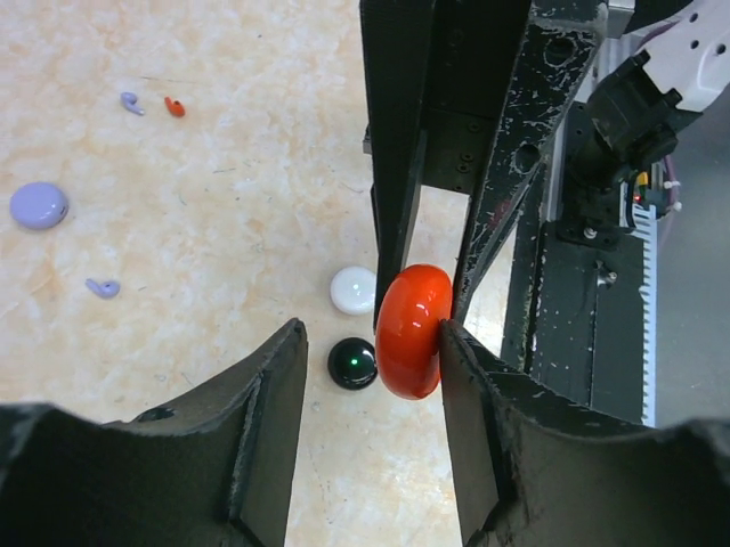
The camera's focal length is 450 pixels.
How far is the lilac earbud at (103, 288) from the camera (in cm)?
45.0
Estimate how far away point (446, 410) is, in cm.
13.2
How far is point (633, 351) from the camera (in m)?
0.452
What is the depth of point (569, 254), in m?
0.489
